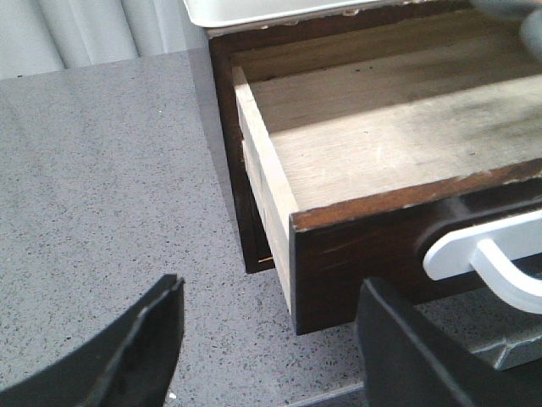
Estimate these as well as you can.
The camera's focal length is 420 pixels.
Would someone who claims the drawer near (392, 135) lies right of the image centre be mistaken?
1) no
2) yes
1
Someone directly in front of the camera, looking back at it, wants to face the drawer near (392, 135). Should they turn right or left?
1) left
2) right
1
